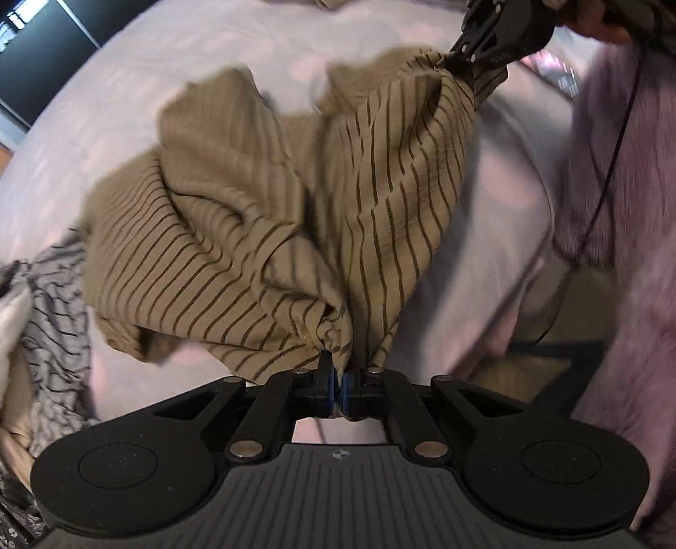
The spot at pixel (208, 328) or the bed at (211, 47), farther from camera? My answer is the bed at (211, 47).
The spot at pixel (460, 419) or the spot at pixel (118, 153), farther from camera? My answer is the spot at pixel (118, 153).
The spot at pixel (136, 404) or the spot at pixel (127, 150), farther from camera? My answer is the spot at pixel (127, 150).
